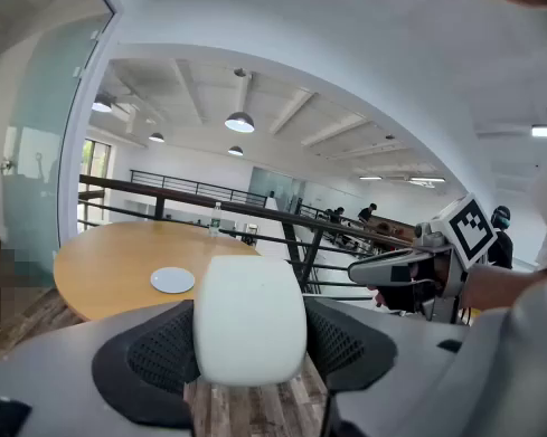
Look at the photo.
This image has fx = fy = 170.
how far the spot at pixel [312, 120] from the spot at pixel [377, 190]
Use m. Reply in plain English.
The segment joining the spot at pixel [312, 120] and the spot at pixel [377, 190] has a length of 4.3 meters.
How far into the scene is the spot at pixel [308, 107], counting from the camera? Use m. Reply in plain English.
Measured from the camera, the spot at pixel [308, 107] is 4.2 meters away.
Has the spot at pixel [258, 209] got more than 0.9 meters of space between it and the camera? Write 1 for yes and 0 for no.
1
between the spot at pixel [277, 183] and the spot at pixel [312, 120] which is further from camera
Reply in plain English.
Looking at the spot at pixel [277, 183] and the spot at pixel [312, 120], the one further back is the spot at pixel [277, 183].
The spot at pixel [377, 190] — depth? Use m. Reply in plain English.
The z-distance from the camera to the spot at pixel [377, 190] is 7.0 meters.
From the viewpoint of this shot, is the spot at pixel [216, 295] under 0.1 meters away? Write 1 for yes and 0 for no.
1
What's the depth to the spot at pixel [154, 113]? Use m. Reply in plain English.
The spot at pixel [154, 113] sits 4.2 meters from the camera.
